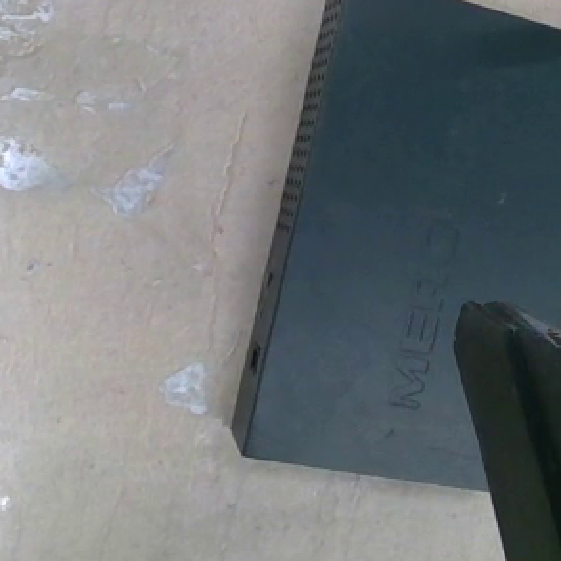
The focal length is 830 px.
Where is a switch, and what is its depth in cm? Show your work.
Location: (454, 230)
Edge pixels: (372, 475), (477, 7)
Apparent size = √((477 - 372)² + (475 - 7)²) = 480 px
True size ≈ 15.7 cm
Depth = focal length × true size / apparent size = 830 × 15.7 / 480 = 27.1 cm
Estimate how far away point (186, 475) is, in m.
0.281
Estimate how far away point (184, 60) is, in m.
0.275
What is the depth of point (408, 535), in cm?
29.9
